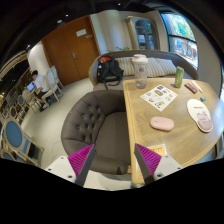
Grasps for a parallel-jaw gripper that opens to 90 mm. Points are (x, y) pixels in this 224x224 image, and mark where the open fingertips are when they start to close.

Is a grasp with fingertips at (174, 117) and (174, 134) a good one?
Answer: No

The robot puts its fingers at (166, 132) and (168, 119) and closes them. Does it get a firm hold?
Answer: Yes

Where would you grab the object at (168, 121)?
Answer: [[162, 116], [162, 133]]

